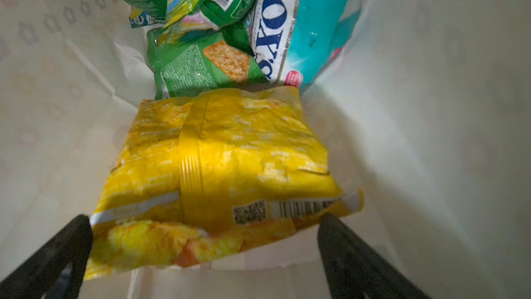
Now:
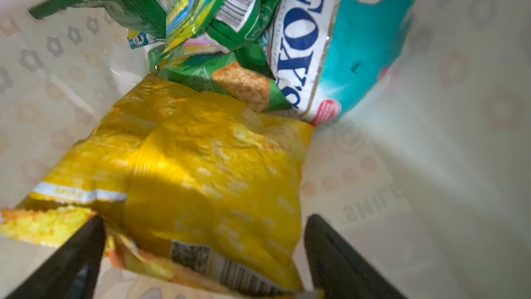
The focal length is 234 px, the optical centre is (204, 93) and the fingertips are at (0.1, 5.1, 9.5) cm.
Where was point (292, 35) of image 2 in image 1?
[268, 17]
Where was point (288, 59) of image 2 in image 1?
[264, 37]
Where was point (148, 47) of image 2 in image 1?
[147, 27]
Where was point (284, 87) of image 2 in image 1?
[261, 60]
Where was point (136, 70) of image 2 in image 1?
[136, 46]
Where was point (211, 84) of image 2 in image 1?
[201, 57]
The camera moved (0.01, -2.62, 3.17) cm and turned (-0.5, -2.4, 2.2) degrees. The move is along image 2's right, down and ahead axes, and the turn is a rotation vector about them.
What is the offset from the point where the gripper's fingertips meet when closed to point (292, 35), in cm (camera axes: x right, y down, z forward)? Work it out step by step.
Match in image 1: (268, 17)
Lens distortion: small, but non-square pixels can throw off triangulation
Depth by eye ≈ 13.7 cm
Right of the camera ≈ 5.2 cm
Down from the camera ≈ -3.1 cm
Offset = (right, down, depth) − fingertips = (5.2, -3.1, 13.7) − (0.1, 5.1, 9.5) = (5.1, -8.2, 4.2) cm
Would the fingertips close on that exact spot? no
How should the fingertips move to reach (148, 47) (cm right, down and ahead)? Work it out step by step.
Match in image 1: (147, 27)
Lens distortion: small, but non-square pixels can throw off triangulation
Depth by eye ≈ 23.8 cm
Right of the camera ≈ -5.7 cm
Down from the camera ≈ -4.4 cm
Offset = (right, down, depth) − fingertips = (-5.7, -4.4, 23.8) − (0.1, 5.1, 9.5) = (-5.8, -9.5, 14.3) cm
Would the fingertips close on that exact spot? no
